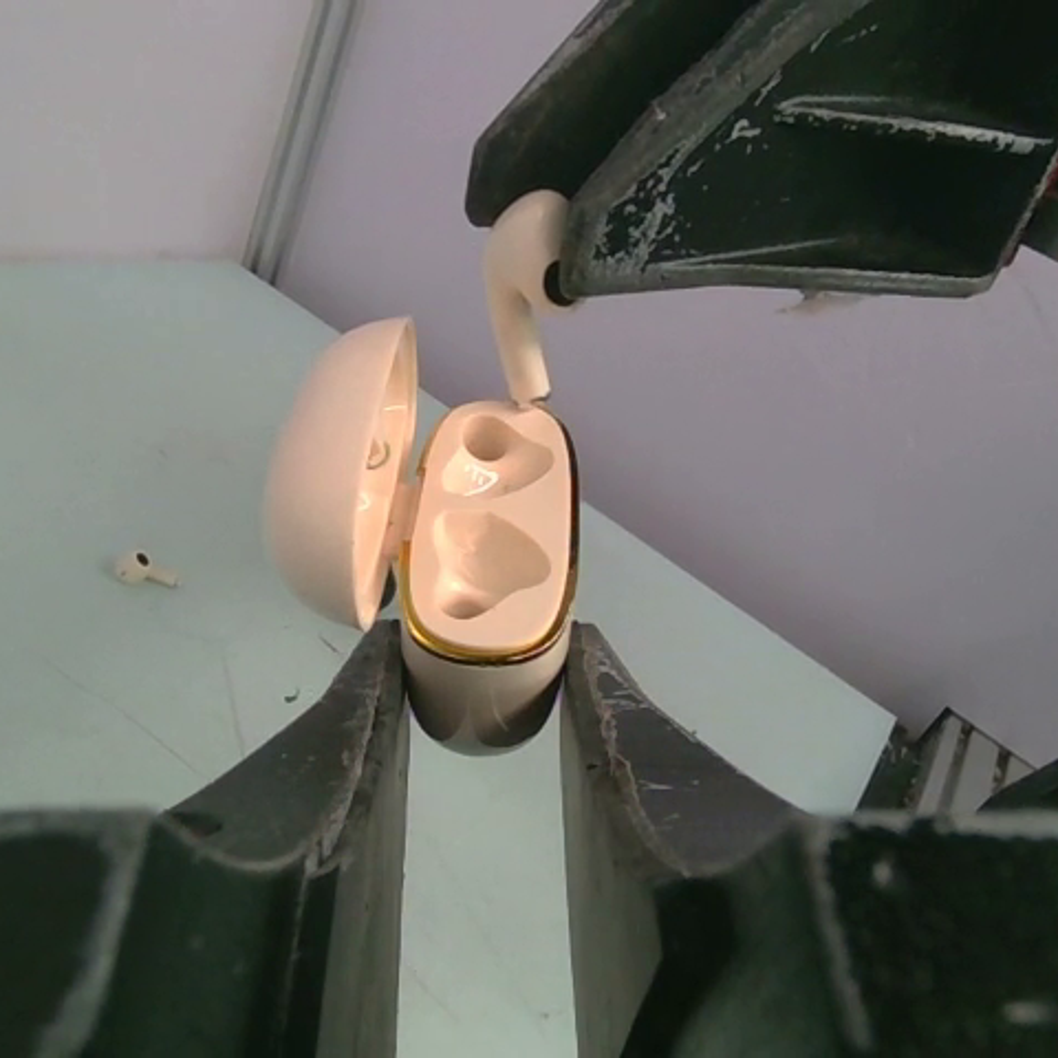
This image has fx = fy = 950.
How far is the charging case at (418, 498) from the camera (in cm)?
11.9
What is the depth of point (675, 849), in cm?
6.6
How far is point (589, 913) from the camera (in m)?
0.10
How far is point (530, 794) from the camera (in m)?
0.46
